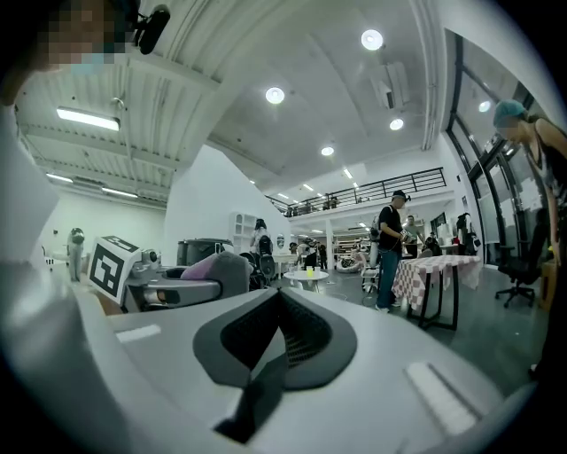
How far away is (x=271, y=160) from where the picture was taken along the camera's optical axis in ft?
23.56

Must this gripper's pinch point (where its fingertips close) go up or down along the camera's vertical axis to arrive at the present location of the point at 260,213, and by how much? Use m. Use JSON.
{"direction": "up", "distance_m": 0.297}

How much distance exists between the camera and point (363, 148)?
5203 millimetres

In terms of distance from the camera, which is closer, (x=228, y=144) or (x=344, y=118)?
(x=344, y=118)

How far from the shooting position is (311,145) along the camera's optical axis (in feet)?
19.52

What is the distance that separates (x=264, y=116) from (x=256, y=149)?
78.40 inches

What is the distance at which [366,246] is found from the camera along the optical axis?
4.62m

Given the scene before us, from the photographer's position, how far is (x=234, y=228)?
3357 millimetres

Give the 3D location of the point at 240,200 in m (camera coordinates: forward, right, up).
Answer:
(3.743, -1.194, 0.576)

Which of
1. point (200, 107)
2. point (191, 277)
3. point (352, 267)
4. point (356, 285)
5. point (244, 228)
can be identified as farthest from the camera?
point (352, 267)

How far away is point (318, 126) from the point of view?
15.944 ft

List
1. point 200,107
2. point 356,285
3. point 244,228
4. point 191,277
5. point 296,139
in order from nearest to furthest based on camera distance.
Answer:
point 191,277
point 200,107
point 356,285
point 244,228
point 296,139

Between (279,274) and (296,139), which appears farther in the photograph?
(296,139)

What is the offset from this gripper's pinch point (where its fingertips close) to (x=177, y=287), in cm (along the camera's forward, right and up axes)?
(2.4, -12.1, -2.9)

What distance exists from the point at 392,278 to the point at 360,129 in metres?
5.96

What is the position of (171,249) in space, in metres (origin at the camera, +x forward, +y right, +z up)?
(1.725, -1.730, -0.452)

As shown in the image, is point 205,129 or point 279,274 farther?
point 279,274

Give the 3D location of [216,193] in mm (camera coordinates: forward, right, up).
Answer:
(3172, -1658, 687)

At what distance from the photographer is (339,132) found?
497.5 cm

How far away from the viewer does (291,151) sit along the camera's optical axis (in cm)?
640.2

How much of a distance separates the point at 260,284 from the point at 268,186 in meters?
8.50

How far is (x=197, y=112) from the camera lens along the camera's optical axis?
1237 mm

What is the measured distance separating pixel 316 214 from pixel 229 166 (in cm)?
453.3

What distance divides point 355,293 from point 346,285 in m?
0.57

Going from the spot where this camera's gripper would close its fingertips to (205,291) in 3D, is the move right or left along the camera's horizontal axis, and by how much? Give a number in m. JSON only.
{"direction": "left", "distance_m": 0.095}

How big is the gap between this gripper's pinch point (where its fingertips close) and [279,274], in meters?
4.33

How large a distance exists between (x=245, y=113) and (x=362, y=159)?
5.43 meters
